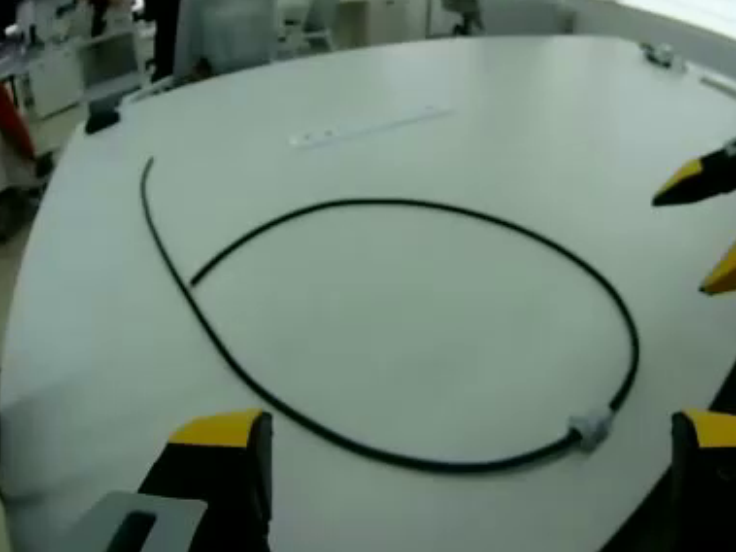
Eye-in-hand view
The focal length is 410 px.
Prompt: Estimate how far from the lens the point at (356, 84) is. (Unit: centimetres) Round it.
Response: 82

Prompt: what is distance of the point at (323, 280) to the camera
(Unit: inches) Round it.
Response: 14

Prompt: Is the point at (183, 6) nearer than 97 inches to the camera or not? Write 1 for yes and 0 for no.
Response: 1

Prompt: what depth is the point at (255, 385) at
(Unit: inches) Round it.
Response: 11

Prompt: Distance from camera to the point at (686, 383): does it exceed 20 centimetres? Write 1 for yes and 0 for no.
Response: 1

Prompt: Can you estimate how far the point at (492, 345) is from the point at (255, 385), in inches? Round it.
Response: 7

